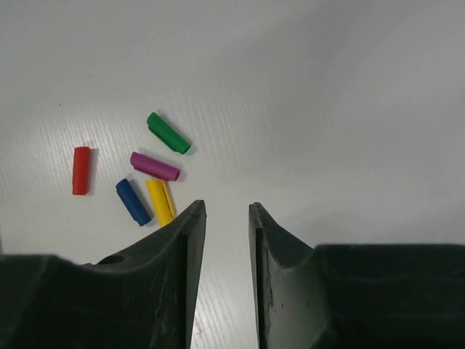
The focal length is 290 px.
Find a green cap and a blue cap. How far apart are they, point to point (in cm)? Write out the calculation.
Green cap: at (168, 132), depth ≈ 23.6 cm
Blue cap: at (134, 202), depth ≈ 23.9 cm
Gap across the image ≈ 6.5 cm
Depth gap = 23.9 - 23.6 = 0.3 cm
Distance = √(gap across the image² + depth gap²) = √(6.5² + 0.3²) = 6.5 cm
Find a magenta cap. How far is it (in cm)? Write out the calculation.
Pixel: (155, 166)
Edges: (130, 158), (178, 177)
Size in the image = √((178 - 130)² + (177 - 158)²) = 52 px
Physical size ≈ 4.4 cm
Depth = focal length × physical size / size in the image = 290 × 4.4 / 52 = 24.5 cm
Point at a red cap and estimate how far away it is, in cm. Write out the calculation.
Pixel: (81, 170)
Edges: (79, 195), (83, 146)
Size in the image = √((83 - 79)² + (195 - 146)²) = 49 px
Physical size ≈ 4.2 cm
Depth = focal length × physical size / size in the image = 290 × 4.2 / 49 = 24.9 cm
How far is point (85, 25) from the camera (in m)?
0.250
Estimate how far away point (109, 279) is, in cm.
4.6
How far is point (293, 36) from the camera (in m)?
0.236
